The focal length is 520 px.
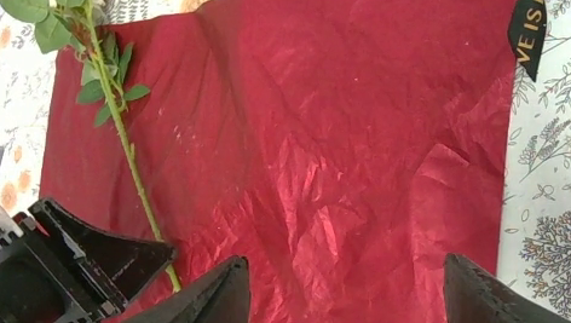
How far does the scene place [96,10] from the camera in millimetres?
581

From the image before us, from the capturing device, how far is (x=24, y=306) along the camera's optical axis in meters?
0.364

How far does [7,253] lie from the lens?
15.11 inches

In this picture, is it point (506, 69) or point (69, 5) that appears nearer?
point (506, 69)

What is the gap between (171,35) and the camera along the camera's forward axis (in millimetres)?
517

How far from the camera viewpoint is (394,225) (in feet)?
1.109

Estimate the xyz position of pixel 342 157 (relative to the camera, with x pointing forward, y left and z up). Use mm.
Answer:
(368, -41, 2)

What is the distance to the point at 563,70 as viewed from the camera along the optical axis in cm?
29.4

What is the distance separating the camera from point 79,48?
1.838ft

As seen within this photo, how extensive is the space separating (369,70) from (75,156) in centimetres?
36.8

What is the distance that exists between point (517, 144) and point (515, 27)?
6.9 cm

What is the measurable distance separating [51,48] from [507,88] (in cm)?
45.0

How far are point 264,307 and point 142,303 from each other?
5.53 inches

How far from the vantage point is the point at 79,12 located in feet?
1.856

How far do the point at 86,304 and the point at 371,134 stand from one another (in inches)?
9.23

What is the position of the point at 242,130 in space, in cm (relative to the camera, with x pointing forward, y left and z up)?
(42.2, 3.2, 2.4)

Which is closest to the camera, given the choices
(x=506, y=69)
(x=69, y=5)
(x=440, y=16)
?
(x=506, y=69)

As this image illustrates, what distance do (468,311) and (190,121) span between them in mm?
395

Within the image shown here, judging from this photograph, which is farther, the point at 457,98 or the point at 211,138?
the point at 211,138

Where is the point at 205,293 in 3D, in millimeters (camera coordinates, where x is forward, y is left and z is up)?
(111, 17, -28)

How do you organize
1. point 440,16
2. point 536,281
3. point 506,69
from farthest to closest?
point 440,16, point 506,69, point 536,281

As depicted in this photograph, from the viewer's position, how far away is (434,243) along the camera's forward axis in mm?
320

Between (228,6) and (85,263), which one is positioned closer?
(85,263)
